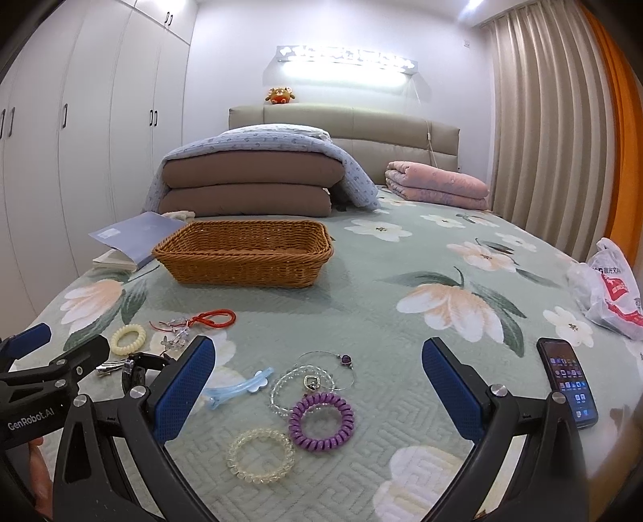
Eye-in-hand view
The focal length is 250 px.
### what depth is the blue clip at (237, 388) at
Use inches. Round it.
Around 8 in.

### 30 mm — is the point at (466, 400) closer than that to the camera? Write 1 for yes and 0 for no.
0

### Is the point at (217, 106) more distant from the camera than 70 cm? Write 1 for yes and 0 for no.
1

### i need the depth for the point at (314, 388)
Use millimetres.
212 mm.

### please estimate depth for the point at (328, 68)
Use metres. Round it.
1.55 m from the camera.

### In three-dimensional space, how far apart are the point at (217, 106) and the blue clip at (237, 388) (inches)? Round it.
~87 in

